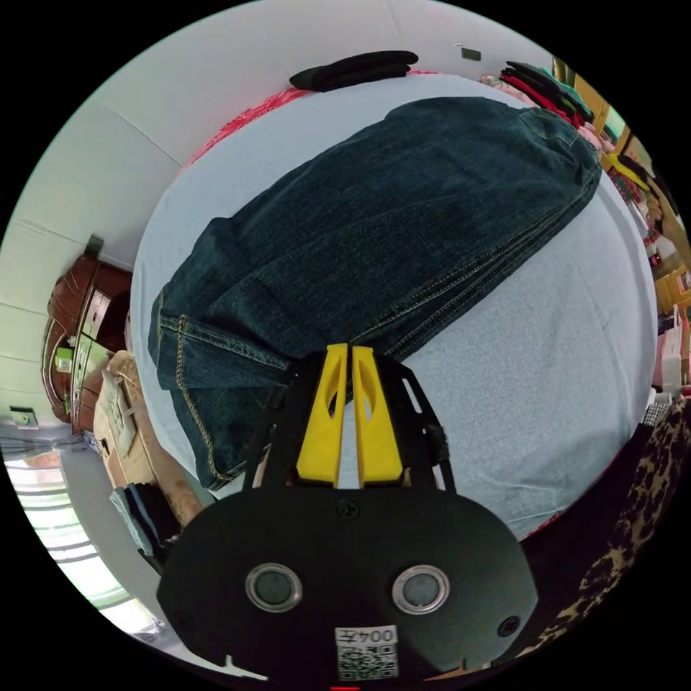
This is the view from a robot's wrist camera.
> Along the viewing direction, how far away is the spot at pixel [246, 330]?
Estimated at 15.0cm.
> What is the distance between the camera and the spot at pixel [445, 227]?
12.8cm or so.
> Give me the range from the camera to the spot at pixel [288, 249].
Estimated at 15.8cm.
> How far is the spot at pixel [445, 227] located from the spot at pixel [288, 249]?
The distance is about 13.1cm.
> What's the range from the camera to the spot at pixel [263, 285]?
Somewhere near 15.1cm.
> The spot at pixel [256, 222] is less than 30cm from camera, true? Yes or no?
yes
